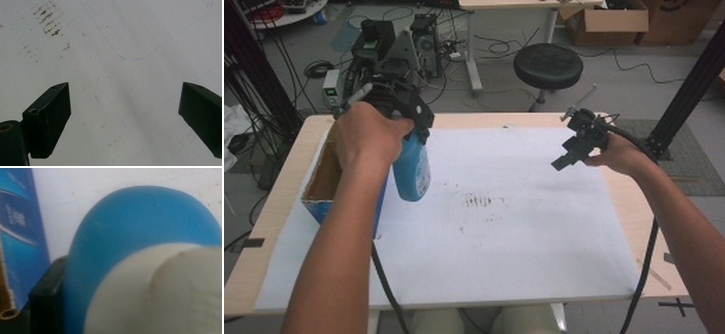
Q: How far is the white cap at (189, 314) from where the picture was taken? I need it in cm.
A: 5.4
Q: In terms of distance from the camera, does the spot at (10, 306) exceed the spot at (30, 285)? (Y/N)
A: Y.
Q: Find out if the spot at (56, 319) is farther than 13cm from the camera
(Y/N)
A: N.
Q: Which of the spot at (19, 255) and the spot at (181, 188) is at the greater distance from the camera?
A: spot at (181, 188)
